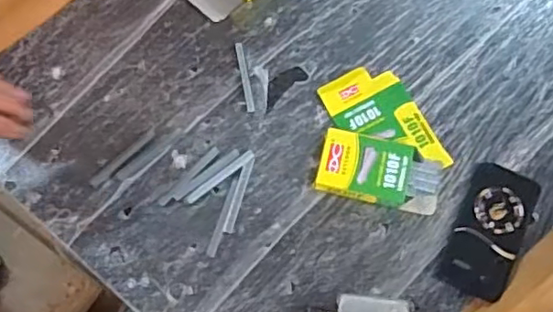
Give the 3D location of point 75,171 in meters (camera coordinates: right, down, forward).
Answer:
(-0.257, 0.020, 0.760)

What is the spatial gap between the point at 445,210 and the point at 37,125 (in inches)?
21.15

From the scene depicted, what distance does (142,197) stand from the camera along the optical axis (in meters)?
0.757

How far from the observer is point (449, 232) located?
74.7cm

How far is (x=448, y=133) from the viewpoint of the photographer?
2.605ft

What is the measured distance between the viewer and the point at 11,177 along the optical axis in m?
0.754

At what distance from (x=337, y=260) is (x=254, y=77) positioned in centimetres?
25.8

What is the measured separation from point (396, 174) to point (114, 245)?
35.9cm

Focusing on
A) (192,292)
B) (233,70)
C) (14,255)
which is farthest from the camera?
(14,255)

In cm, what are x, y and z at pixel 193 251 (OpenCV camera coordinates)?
(-10.3, 11.8, 74.0)

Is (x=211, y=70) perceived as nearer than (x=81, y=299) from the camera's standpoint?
Yes

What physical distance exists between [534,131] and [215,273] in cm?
45.4

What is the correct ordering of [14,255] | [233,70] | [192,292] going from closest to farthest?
[192,292] → [233,70] → [14,255]

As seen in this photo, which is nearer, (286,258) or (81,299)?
(286,258)

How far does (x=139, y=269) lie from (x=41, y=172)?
0.179m

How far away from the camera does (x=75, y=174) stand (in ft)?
2.489

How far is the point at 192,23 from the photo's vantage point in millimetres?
825

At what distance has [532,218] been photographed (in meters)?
0.750

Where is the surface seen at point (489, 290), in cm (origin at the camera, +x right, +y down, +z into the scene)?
(25.7, 16.3, 72.6)

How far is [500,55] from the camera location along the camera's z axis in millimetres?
823

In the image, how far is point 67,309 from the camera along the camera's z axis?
1.252m

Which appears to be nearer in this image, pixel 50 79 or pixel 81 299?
pixel 50 79

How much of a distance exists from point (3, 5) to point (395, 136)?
1.702ft
